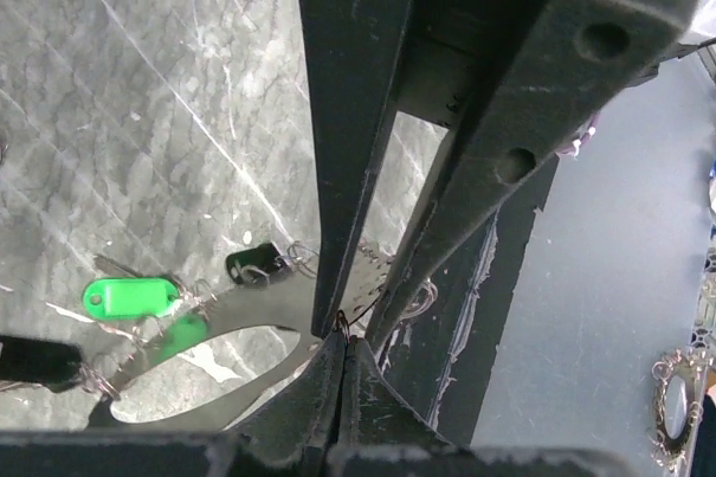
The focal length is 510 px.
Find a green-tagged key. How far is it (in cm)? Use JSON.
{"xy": [118, 298], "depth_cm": 28.2}
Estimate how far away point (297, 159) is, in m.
0.35
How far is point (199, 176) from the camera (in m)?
0.31
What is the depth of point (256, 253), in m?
0.33
